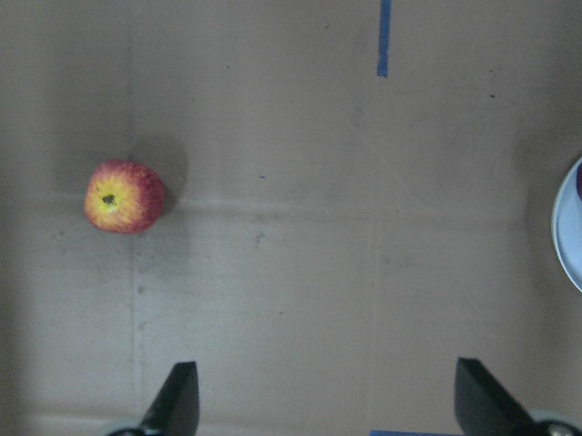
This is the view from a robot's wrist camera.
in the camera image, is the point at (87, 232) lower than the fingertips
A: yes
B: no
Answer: B
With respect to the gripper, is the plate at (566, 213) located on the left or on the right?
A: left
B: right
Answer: B
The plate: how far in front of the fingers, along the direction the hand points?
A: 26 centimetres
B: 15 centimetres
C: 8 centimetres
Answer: A
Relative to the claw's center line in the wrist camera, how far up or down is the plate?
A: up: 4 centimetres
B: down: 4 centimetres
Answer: A
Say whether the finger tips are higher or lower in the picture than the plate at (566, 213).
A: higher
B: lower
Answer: B
